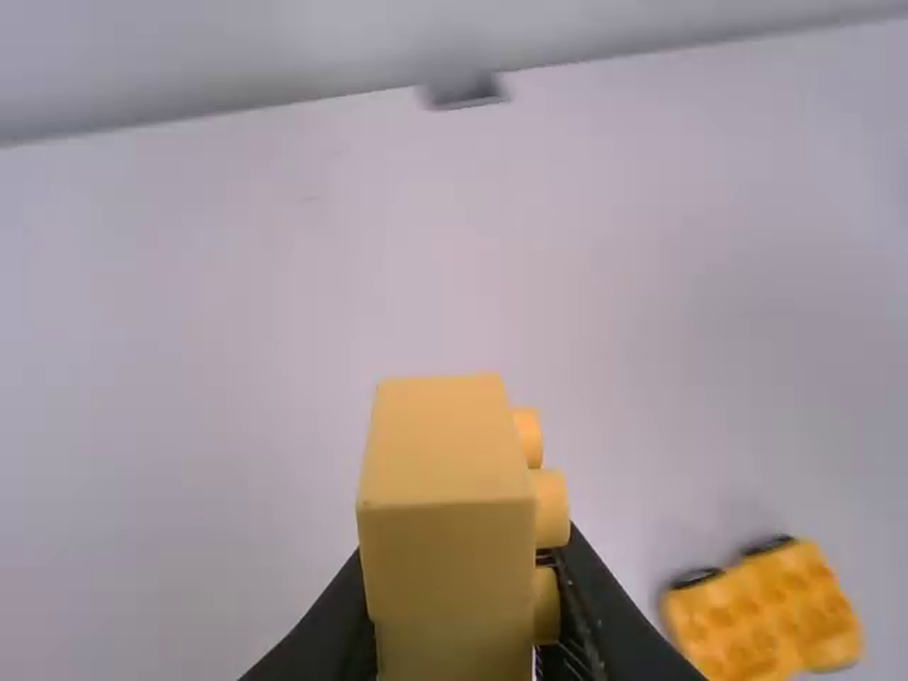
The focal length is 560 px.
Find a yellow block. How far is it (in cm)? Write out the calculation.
Pixel: (446, 502)
Endpoints: (359, 527), (534, 527)
Apparent size = 534 - 359 = 175 px
Real size ~ 1.9 cm
Distance = focal length * real size / apparent size = 560 * 1.9 / 175 = 6.1 cm
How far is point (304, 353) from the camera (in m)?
0.31
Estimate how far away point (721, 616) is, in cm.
26.8
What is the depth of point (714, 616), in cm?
26.8
